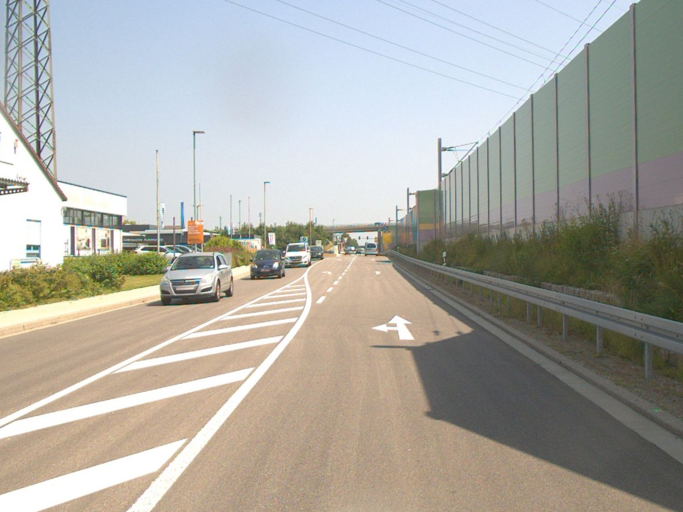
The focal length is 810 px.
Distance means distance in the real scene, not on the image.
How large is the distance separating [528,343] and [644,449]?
6.98 metres

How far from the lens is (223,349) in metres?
12.5

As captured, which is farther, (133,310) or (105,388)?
(133,310)

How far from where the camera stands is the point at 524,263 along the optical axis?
21638 millimetres

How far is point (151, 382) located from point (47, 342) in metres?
6.04

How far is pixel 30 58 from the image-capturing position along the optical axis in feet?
155

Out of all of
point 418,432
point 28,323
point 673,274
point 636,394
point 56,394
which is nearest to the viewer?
point 418,432

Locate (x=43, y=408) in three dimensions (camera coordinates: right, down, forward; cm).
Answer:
(-294, 144, 828)

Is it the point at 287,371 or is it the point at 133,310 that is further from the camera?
the point at 133,310

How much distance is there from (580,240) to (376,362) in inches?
419

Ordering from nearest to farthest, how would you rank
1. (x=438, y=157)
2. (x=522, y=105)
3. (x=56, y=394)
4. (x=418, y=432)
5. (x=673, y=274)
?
(x=418, y=432), (x=56, y=394), (x=673, y=274), (x=522, y=105), (x=438, y=157)

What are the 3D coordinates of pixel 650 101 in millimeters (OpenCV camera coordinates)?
(6810, -3261, 17554)

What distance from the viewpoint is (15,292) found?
2203cm

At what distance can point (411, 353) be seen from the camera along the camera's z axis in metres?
11.9

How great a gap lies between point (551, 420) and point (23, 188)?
28.3m

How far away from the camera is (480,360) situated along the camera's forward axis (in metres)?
11.2

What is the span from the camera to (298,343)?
13.0 metres

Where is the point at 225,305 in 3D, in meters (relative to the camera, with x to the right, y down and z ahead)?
(-3.18, 1.30, 22.71)

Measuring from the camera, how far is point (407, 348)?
1238 cm

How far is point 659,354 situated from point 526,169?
2105 cm

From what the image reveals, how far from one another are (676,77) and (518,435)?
12.0 meters

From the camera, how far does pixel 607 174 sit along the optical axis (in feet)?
67.7

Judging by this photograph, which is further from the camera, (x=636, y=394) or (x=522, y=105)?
(x=522, y=105)
